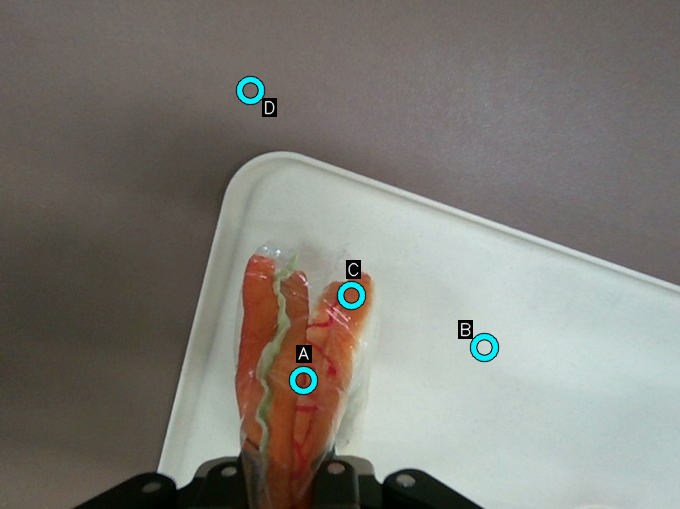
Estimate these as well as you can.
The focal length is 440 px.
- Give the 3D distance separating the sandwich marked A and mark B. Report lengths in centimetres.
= 15.8
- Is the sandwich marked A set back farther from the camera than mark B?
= No
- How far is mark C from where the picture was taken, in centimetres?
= 19.0
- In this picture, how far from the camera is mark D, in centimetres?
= 24.1
